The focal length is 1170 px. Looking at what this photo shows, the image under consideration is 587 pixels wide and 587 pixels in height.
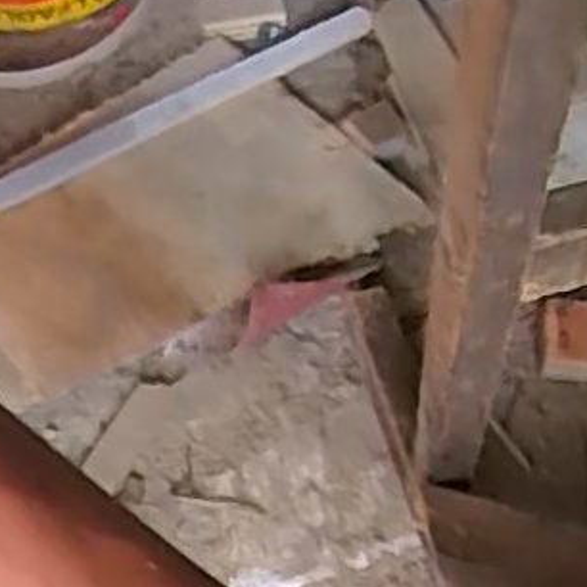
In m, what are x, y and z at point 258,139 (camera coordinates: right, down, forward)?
(-0.019, -0.081, 0.627)

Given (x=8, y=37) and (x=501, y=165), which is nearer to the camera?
(x=501, y=165)

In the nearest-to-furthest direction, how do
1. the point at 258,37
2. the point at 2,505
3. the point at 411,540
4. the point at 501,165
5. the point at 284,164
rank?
the point at 2,505 < the point at 501,165 < the point at 411,540 < the point at 284,164 < the point at 258,37

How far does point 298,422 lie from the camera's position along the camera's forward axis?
21.36 inches

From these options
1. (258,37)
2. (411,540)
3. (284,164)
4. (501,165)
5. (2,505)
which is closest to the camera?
(2,505)

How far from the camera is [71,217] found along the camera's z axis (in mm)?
604

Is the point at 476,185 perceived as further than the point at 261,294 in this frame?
No

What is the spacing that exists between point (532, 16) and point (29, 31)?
0.490 meters

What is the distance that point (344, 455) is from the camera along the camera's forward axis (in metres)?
0.532

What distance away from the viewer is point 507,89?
28.5cm

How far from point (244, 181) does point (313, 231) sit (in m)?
0.048

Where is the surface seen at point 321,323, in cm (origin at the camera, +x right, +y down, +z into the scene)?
(1.4, 1.5, 57.3)

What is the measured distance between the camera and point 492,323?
37.3cm

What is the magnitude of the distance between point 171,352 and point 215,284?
41mm

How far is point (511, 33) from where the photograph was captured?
27.3 cm

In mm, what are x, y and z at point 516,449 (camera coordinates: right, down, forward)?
(101, 71, 526)

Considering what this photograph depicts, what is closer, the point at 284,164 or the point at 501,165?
the point at 501,165

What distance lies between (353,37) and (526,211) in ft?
1.222

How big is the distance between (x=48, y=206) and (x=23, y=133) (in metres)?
0.062

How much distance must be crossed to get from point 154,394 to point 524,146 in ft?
0.969

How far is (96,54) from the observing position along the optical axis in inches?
26.67

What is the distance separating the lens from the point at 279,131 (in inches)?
24.86

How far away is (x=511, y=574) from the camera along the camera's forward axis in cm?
43.9
